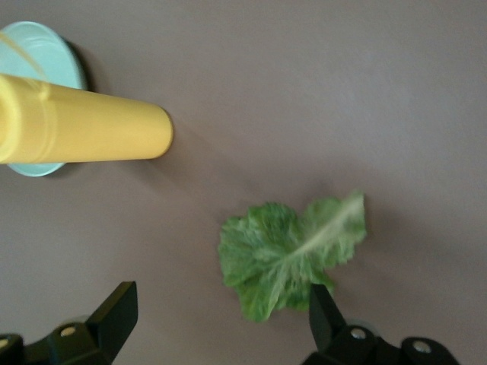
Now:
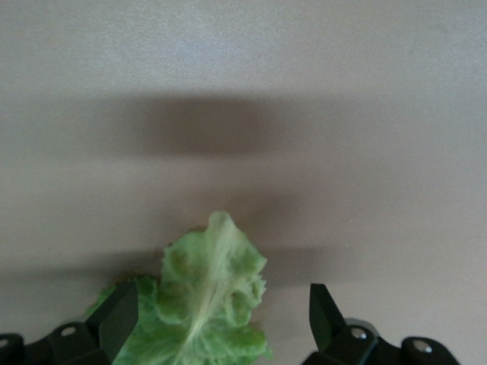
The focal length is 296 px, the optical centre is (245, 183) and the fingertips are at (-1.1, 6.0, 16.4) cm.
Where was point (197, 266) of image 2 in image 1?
[325, 215]
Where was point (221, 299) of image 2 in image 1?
[326, 241]
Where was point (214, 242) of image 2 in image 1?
[345, 205]
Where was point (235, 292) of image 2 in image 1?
[336, 243]
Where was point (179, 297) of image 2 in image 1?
[304, 228]
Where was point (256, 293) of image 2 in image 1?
[345, 254]
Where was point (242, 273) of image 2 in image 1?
[349, 232]
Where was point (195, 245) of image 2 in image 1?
[331, 204]
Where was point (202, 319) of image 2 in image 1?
[309, 246]
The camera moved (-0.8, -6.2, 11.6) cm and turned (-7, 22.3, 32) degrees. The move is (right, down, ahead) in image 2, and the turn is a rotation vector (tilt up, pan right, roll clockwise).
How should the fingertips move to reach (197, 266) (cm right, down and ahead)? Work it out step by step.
Match in image 1: (325, 215)
Lens distortion: small
With the camera's turn undone = (325, 215) rotated by (7, -22.3, -32) degrees = (208, 165)
Shift in y = 165 - 266 = -101 px
Pixels from centre = 165 - 183 = -18 px
Depth = (focal length * move down - pixels from centre * move ahead) / shift = (296 * (-6.2) - (-18) * 11.6) / (-101) = (-1835.2 - (-208.8)) / (-101) = -1626.4 / (-101) = 16.1 cm
Right of the camera = (x - centre x) * depth / focal length = (197 - 245) * 16.1 / 296 = -2.6 cm
Down from the camera = (y - centre y) * depth / focal length = (266 - 183) * 16.1 / 296 = 4.5 cm
From the fingertips = (right, down, depth) - fingertips = (-2.6, 4.5, 16.1) - (-1.1, 6.0, 16.4) = (-1.5, -1.5, -0.3) cm
Between the fingers? maybe
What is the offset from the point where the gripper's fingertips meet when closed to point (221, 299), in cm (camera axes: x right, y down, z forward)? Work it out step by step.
Match in image 1: (326, 241)
Lens distortion: small
With the camera's turn undone = (326, 241) rotated by (7, -22.3, -32) degrees = (222, 186)
Shift in y = 186 - 299 = -113 px
Pixels from centre = 186 - 183 = 3 px
Depth = (focal length * move down - pixels from centre * move ahead) / shift = (296 * (-6.2) - 3 * 11.6) / (-113) = (-1835.2 - 34.8) / (-113) = -1870 / (-113) = 16.5 cm
Right of the camera = (x - centre x) * depth / focal length = (221 - 245) * 16.5 / 296 = -1.3 cm
Down from the camera = (y - centre y) * depth / focal length = (299 - 183) * 16.5 / 296 = 6.5 cm
From the fingertips = (right, down, depth) - fingertips = (-1.3, 6.5, 16.5) - (-1.1, 6.0, 16.4) = (-0.2, 0.5, 0.1) cm
Between the fingers? yes
